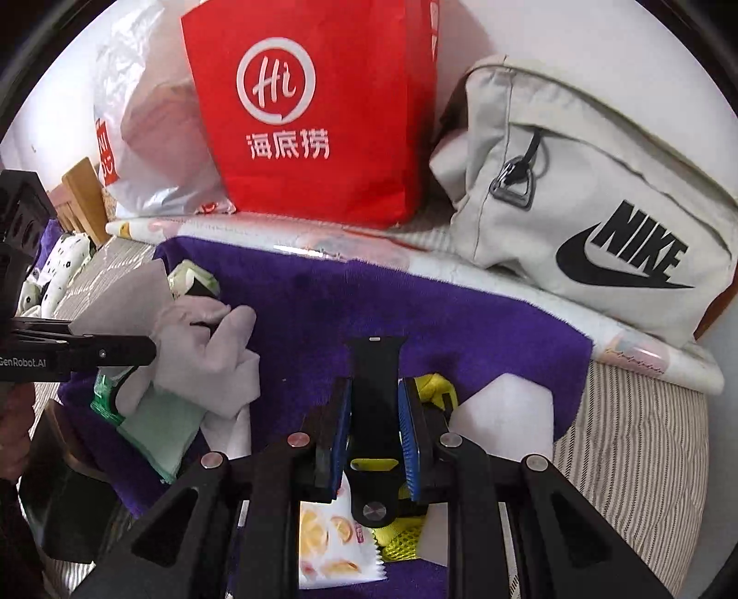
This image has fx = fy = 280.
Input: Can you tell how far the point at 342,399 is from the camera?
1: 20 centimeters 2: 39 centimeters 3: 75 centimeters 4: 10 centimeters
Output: 4
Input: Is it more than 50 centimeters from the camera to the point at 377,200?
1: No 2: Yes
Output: 1
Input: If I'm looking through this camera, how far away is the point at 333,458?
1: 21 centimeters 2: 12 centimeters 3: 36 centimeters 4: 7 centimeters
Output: 4
